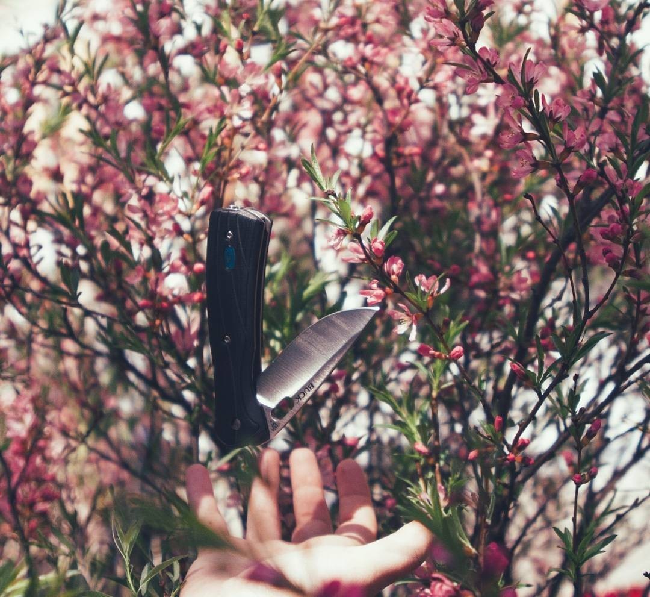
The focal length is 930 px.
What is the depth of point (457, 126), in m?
0.623
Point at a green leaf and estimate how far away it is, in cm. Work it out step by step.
Location: (157, 571)
Opposite edges: (138, 591), (186, 555)
Apparent size = √((186 - 138)² + (591 - 555)²) = 60 px
True size ≈ 2.6 cm
Distance = focal length × true size / apparent size = 930 × 2.6 / 60 = 40.3 cm
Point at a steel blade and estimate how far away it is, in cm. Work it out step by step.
Location: (308, 362)
Opposite edges: (265, 412), (363, 307)
Apparent size = √((363 - 265)² + (412 - 307)²) = 144 px
True size ≈ 6.8 cm
Distance = focal length × true size / apparent size = 930 × 6.8 / 144 = 43.9 cm
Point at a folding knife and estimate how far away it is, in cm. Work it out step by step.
Location: (243, 335)
Opposite edges: (235, 206), (278, 431)
Apparent size = √((278 - 235)² + (431 - 206)²) = 229 px
True size ≈ 10.9 cm
Distance = focal length × true size / apparent size = 930 × 10.9 / 229 = 44.3 cm
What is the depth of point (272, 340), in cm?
52.4
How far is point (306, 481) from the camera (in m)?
0.491
